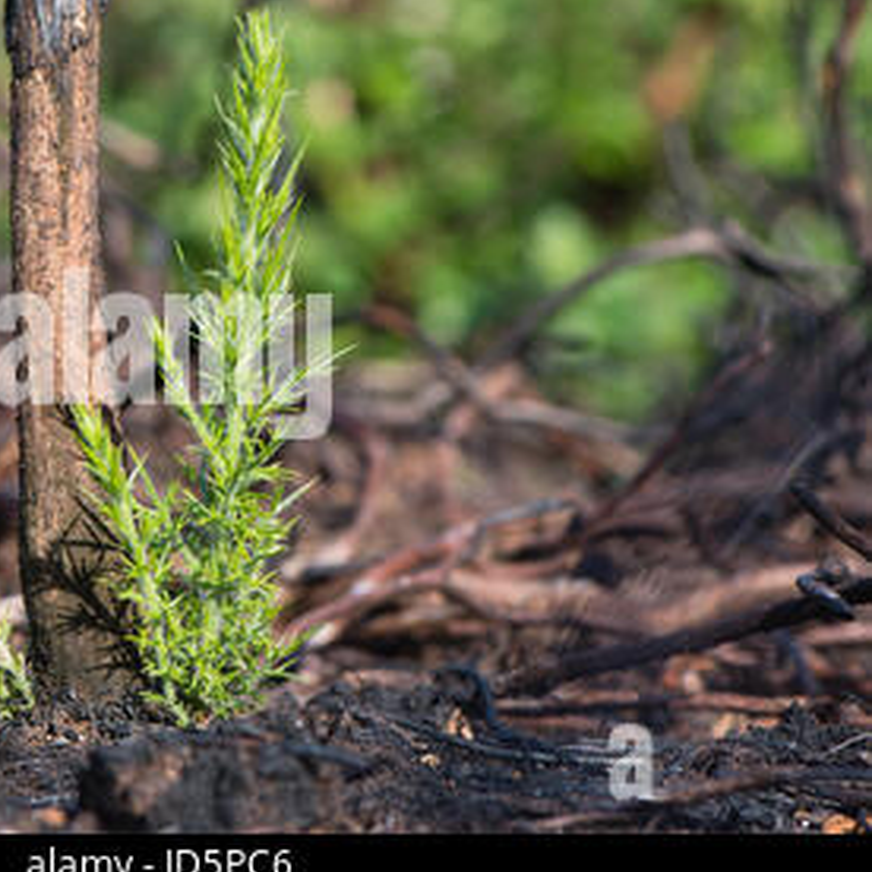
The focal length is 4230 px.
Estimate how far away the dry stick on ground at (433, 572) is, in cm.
112.8
